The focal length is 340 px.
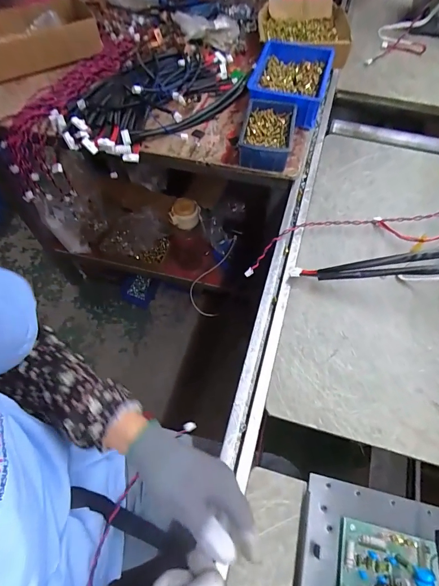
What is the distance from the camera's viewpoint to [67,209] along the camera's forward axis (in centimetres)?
115.5

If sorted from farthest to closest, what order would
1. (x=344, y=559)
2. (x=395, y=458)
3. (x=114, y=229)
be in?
(x=114, y=229)
(x=395, y=458)
(x=344, y=559)

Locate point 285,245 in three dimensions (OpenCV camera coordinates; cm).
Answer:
(11.4, -8.3, 58.6)

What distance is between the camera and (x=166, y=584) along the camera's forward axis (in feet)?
0.985

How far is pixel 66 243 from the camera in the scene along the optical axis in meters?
1.124

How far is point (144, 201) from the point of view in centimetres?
108.5

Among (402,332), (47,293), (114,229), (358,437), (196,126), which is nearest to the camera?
(358,437)

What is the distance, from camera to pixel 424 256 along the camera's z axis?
48.5 centimetres

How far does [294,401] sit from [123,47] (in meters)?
0.906

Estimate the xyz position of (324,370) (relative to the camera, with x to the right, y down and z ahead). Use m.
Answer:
(0.148, 0.109, 0.480)

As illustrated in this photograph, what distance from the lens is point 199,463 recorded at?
327mm

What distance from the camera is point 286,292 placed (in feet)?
1.767

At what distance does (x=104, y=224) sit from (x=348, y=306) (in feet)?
2.675

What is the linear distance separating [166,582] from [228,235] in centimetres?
93.9

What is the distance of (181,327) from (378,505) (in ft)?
3.090

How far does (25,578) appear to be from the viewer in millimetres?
223

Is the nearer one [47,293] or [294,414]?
[294,414]

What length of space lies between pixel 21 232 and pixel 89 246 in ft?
2.142

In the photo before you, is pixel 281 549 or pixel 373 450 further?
pixel 373 450

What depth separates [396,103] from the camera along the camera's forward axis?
2.803 ft

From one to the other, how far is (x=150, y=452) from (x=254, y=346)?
0.722 ft

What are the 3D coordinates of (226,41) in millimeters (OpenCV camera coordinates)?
(17, -623, 839)

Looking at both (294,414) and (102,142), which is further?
(102,142)
